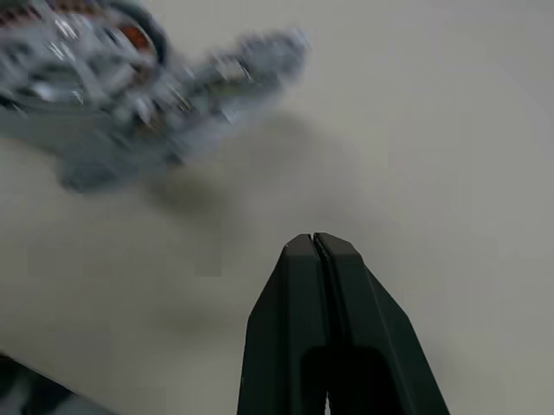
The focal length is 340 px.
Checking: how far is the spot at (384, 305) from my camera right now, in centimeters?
Approximately 6.6 centimeters.

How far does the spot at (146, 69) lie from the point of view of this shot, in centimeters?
Close to 17.9 centimeters.

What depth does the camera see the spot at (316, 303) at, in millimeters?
The spot at (316, 303) sits about 64 millimeters away.

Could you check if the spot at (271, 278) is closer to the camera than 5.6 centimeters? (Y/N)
N

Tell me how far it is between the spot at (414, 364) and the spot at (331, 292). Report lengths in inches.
My estimate is 0.7 inches.

